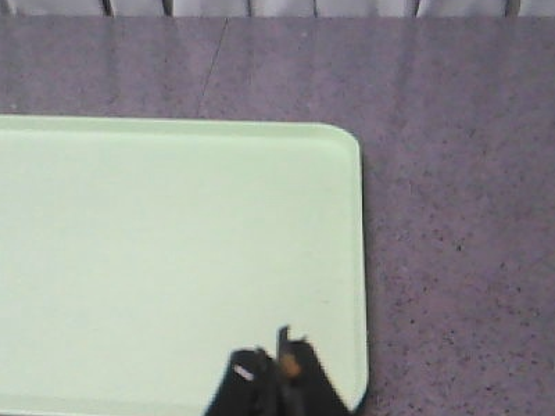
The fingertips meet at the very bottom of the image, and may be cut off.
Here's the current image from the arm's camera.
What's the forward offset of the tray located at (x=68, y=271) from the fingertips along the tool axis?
26.6 cm
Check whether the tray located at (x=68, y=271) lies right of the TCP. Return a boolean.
False
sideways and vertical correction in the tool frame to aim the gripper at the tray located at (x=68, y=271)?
Left 11.8 cm, then down 10.2 cm
